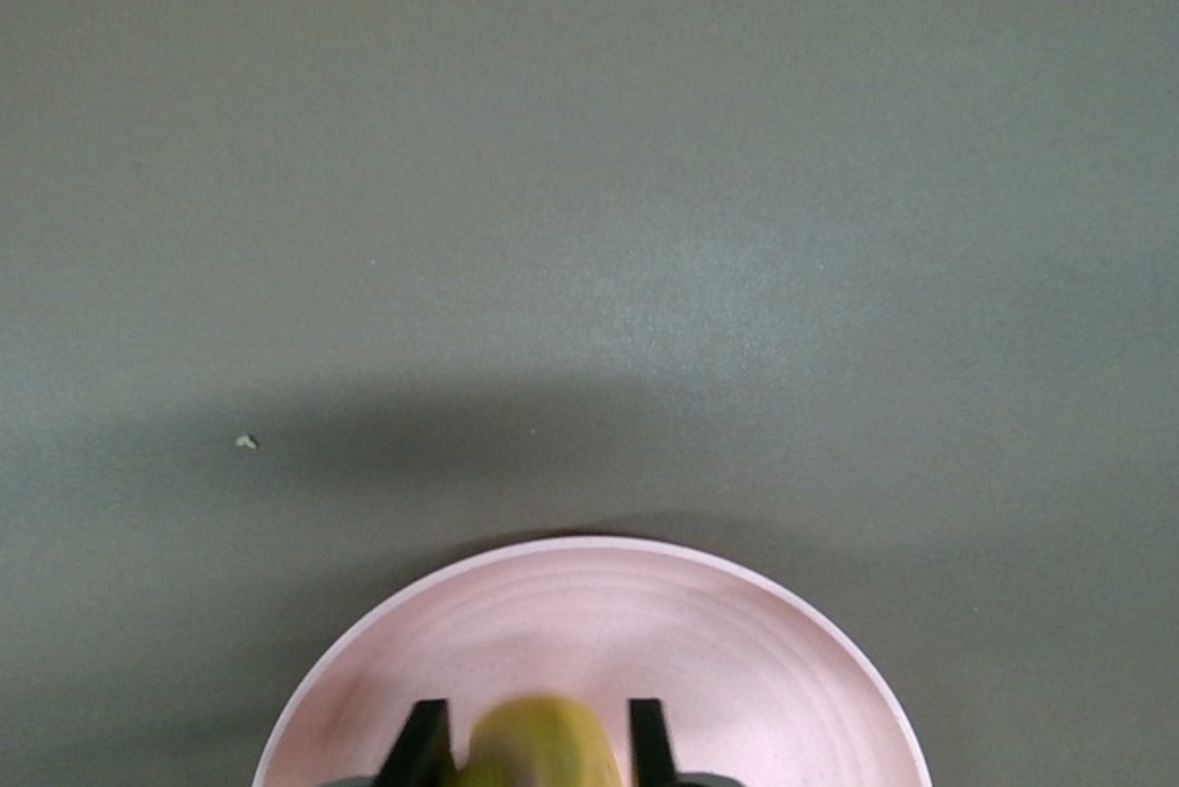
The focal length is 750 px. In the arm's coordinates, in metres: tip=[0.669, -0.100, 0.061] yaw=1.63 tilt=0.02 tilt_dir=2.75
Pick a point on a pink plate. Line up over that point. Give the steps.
Pink plate: at (606, 620)
Going straight down, the gripper lands at: (538, 739)
Offset right in the image ≈ 0.018 m
Offset up in the image ≈ 0.009 m
Image right, in the arm's axes = (cos(yaw), sin(yaw)) = (cos(1.63), sin(1.63)) = (-0.059, 0.998)
Image up, in the arm's axes = (-sin(yaw), cos(yaw)) = (-0.998, -0.059)
Move = offset right × image right + offset up × image up = 0.018 × (-0.059, 0.998) + 0.009 × (-0.998, -0.059) = (-0.010, 0.017) m
Goal = tip + move = (0.669, -0.100) + (-0.010, 0.017) = (0.659, -0.083) m
Distance to move = √((-0.010)² + 0.017²) = 0.01972 m
Lined up before moving (within 0.02 m)? 0.01972 < 0.02, so yes
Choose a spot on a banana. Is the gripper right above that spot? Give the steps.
Banana: at (537, 786)
Going straight down, the gripper lands at: (538, 739)
Offset right in the image ≈ 0.000 m
Offset up in the image ≈ -0.007 m
Image right, in the arm's axes = (cos(yaw), sin(yaw)) = (cos(1.63), sin(1.63)) = (-0.059, 0.998)
Image up, in the arm's axes = (-sin(yaw), cos(yaw)) = (-0.998, -0.059)
Move = offset right × image right + offset up × image up = 0.000 × (-0.059, 0.998) + (-0.007) × (-0.998, -0.059) = (0.007, 0.000) m
Goal = tip + move = (0.669, -0.100) + (0.007, 0.000) = (0.676, -0.100) m
Distance to move = √(0.007² + 0.000²) = 0.007 m
Lined up (within 0.02 m)? 0.007 < 0.02, so yes
